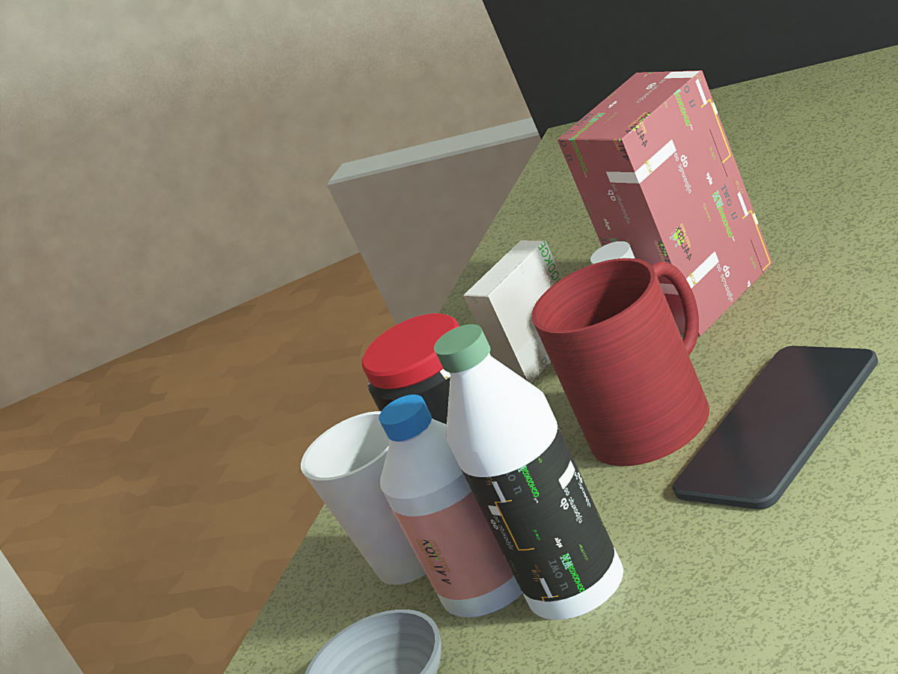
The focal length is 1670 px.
Prompt: What's the distance between the surface at [230, 615] and the phone seen at [775, 427]?
Response: 179.4 cm.

Prompt: What's the distance to the cup seen at [361, 494] from the camera position?
Response: 107.8 cm.

Prompt: How far from the camera would you say the bottle seen at [441, 514] is?
Response: 102.1 cm.

